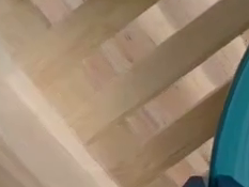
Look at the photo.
Which is closer to where the photo was taken from, point x=202, y=89 or point x=240, y=7?
point x=240, y=7
Distance of point x=104, y=84 from the lens? Round it.
13 centimeters
distance camera point x=154, y=60
Round it.
13 centimeters
